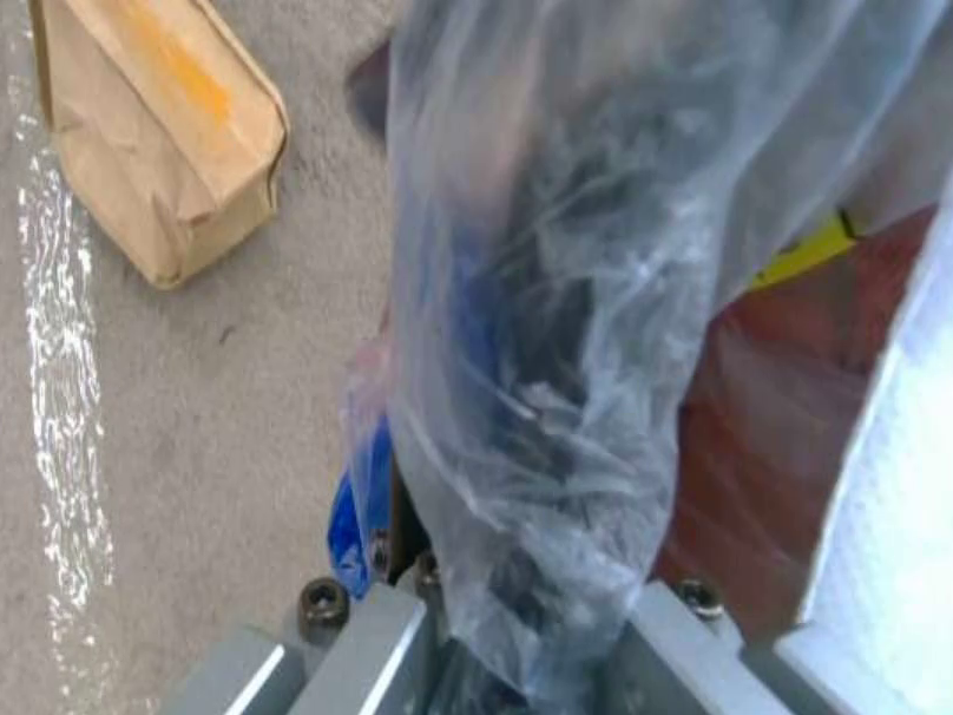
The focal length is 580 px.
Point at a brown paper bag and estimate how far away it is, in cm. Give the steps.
Pixel: (166, 119)
Endpoints: (65, 173), (239, 41)
Span in pixels = sqrt((239 - 65)**2 + (173 - 41)**2) = 218 px
Real span ~ 13.3 cm
Distance = focal length * real span / span in pixels = 580 * 13.3 / 218 = 35.4 cm
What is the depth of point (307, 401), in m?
0.443
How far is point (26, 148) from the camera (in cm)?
38.4
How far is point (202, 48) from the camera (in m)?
0.356
